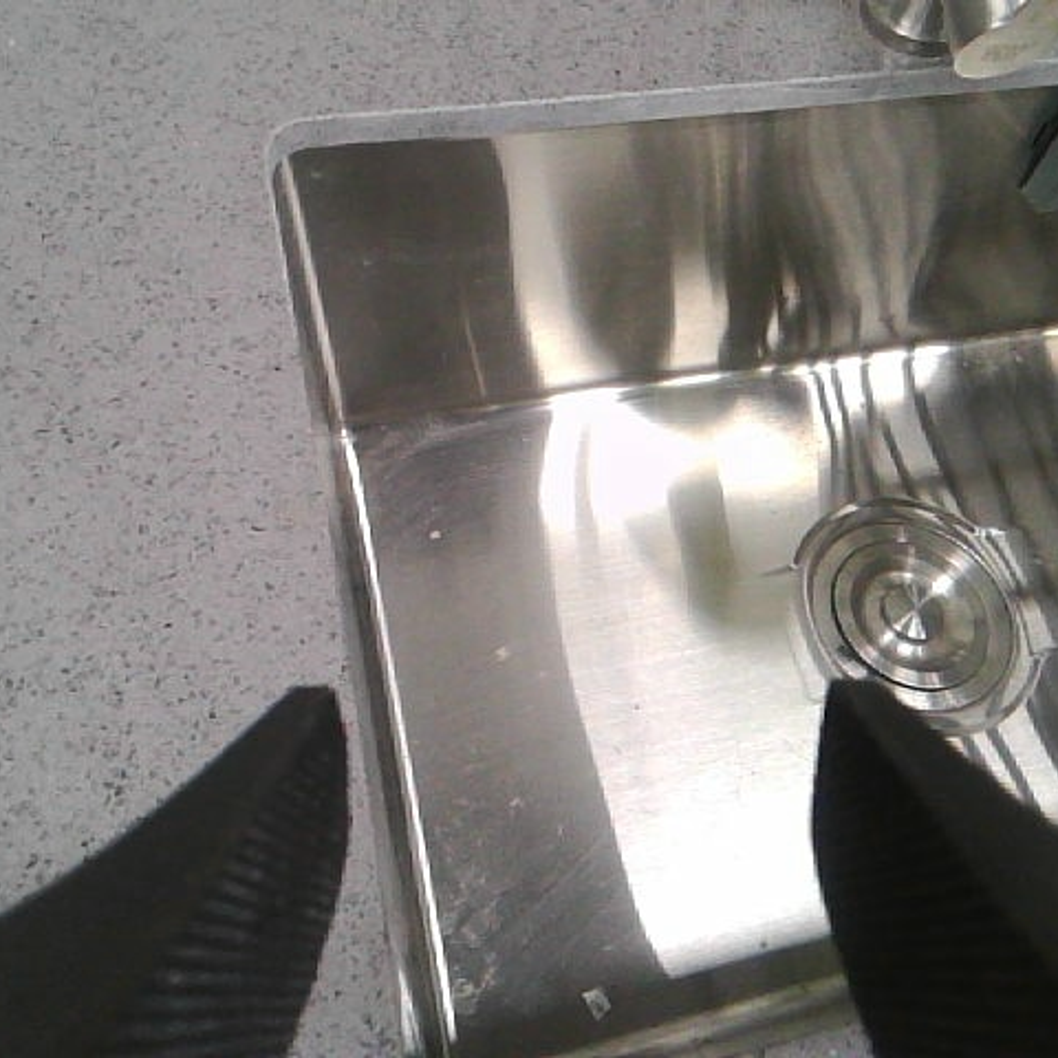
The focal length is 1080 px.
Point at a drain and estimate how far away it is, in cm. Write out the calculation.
Pixel: (915, 605)
Edges: (799, 549), (1040, 663)
Span in the image = √((1040 − 799)² + (663 − 549)²) = 267 px
Physical span ≈ 13.9 cm
Distance from the camera = focal length × physical span ÷ span in the image = 1080 × 13.9 ÷ 267 = 56.2 cm
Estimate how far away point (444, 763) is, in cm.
50.3
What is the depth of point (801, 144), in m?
0.498
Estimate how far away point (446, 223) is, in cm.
47.7
